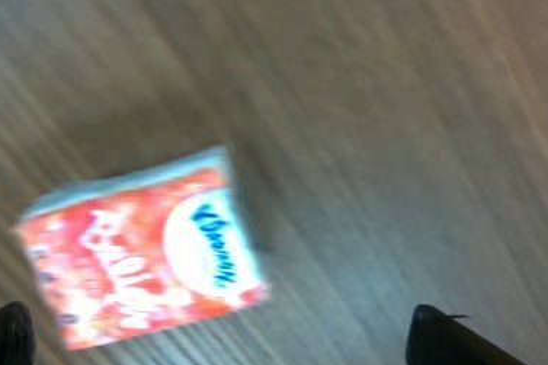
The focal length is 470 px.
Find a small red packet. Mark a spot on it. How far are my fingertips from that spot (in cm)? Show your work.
Where the fingertips would meet: pixel (219, 327), depth: about 9.5 cm
Small red packet: pixel (135, 243), depth: about 14.5 cm
Ahead = object depth - fingertip depth = 14.5 - 9.5 = 5.0 cm
Right of the fingertips: about -2.6 cm
Down from the fingertips: about -0.7 cm
Total distance = sqrt(ahead^2 + right^2 + down^2) = sqrt(5.0^2 + (-2.6)^2 + (-0.7)^2) = 5.7 cm
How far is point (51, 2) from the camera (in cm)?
15.4
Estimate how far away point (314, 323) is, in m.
0.189
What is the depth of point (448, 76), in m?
0.160
